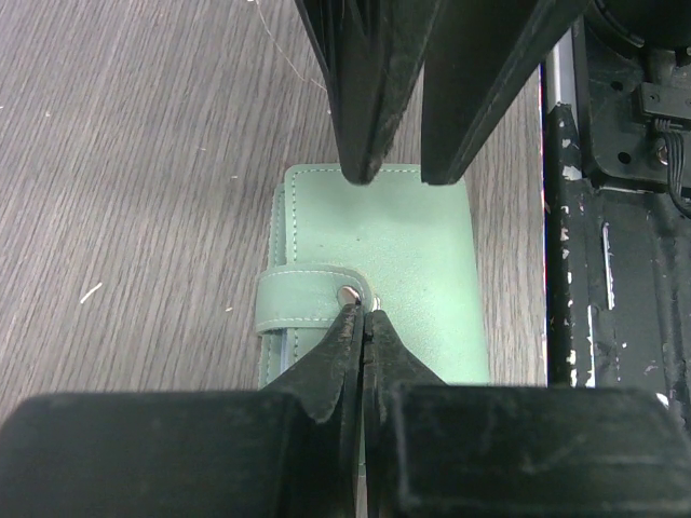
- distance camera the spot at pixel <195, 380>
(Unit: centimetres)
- 16.9 cm.
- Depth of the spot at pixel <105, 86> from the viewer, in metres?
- 0.210 m.
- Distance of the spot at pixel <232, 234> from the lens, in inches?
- 7.4 in.
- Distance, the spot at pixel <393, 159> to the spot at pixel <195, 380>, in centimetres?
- 12.0 cm.
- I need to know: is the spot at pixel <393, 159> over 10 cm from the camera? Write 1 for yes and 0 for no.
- 1
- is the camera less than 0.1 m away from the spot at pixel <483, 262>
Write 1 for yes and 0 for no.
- 0
